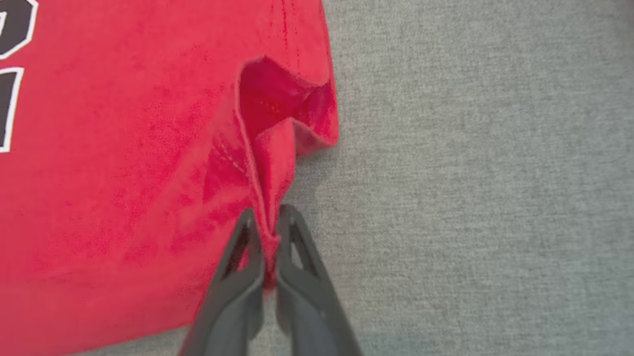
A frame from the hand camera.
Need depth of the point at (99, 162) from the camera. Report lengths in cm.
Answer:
~15.8 cm
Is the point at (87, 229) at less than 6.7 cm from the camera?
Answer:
no
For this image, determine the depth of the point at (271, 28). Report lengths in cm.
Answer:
~17.7 cm
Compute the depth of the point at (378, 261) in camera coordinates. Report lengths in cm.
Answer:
~15.1 cm
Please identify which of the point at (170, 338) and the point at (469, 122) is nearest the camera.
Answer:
the point at (170, 338)
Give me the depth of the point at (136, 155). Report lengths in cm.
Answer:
~15.9 cm
